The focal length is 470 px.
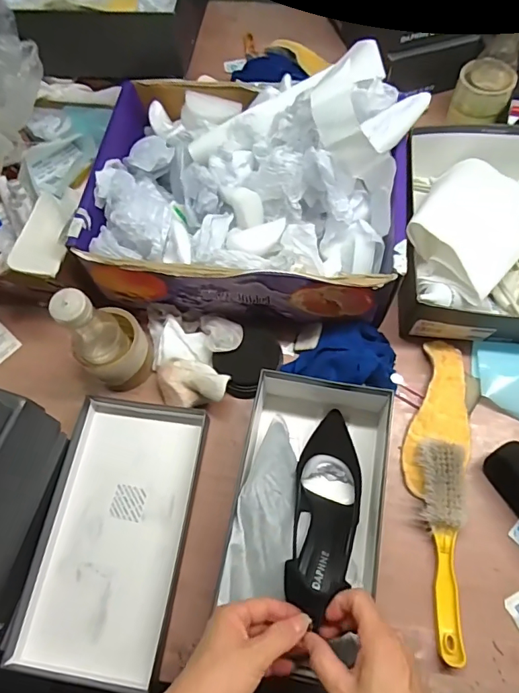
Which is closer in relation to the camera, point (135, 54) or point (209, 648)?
point (209, 648)

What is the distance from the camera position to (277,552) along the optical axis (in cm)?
48.9

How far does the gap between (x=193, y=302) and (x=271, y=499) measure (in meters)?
0.285

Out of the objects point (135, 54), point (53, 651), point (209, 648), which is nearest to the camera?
point (209, 648)

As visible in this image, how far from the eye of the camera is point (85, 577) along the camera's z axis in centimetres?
55.2

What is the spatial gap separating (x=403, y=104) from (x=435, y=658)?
0.641 metres

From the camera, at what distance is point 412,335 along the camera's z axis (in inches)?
25.59

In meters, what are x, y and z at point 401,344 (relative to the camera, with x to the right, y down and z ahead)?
(0.200, -0.002, 0.662)

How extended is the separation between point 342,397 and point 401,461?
0.350 feet

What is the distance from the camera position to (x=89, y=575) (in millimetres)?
552

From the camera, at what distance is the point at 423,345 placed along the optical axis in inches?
25.41

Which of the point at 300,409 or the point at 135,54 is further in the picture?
the point at 135,54

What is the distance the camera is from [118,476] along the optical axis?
0.598m

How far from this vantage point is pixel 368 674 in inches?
13.99

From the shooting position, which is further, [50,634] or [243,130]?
[243,130]

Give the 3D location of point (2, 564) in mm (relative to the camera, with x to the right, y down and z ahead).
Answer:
(-272, 231, 498)

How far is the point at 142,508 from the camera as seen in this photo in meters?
0.581

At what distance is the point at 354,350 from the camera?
0.612 meters

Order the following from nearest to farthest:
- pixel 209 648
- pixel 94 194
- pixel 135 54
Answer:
pixel 209 648 < pixel 94 194 < pixel 135 54

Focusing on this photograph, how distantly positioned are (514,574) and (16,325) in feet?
2.404

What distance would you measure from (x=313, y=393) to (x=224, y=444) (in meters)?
0.135

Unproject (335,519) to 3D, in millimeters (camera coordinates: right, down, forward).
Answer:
(87, 198, 539)

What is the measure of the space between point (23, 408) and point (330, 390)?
1.171ft
